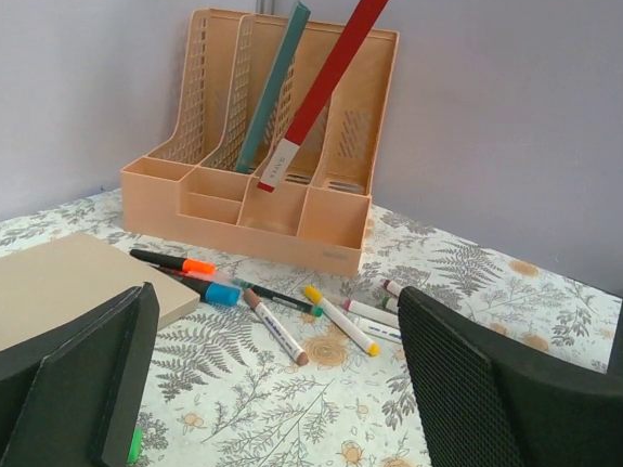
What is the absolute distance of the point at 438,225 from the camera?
84.5cm

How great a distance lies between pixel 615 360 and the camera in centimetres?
53.5

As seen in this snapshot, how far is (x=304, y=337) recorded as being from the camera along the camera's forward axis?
49.2 centimetres

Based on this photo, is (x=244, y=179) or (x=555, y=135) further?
(x=555, y=135)

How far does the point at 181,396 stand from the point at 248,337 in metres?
0.10

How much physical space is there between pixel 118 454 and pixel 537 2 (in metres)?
0.77

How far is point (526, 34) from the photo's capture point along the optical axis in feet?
2.27

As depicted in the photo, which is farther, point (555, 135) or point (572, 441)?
point (555, 135)

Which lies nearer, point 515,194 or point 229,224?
point 229,224

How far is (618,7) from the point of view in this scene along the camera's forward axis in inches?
24.83

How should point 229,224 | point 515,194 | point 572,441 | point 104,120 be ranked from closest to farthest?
point 572,441 → point 229,224 → point 104,120 → point 515,194

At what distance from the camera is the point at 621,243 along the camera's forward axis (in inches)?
27.85

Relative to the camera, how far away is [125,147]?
2.455 ft

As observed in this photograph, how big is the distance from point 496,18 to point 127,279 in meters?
0.64

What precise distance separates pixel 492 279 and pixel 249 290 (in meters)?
0.34

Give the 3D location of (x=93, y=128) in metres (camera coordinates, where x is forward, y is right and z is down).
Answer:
(0.687, -0.332, -0.160)

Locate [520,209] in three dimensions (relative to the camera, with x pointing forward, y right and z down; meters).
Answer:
(0.767, 0.333, -0.038)

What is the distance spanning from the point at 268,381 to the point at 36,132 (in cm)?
47.5

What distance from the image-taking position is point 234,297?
51.7 centimetres

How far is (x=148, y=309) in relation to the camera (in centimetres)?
13.6

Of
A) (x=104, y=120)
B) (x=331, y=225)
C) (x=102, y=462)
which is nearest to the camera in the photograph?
(x=102, y=462)

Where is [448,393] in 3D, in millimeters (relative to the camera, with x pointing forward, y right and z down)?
(105, 30, 36)

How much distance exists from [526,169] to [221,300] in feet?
1.71
